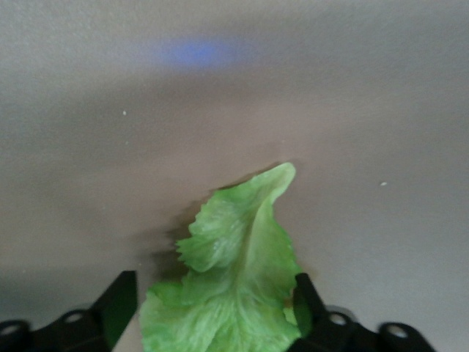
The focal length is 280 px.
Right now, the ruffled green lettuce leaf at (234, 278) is 1.5 centimetres from the gripper tips.
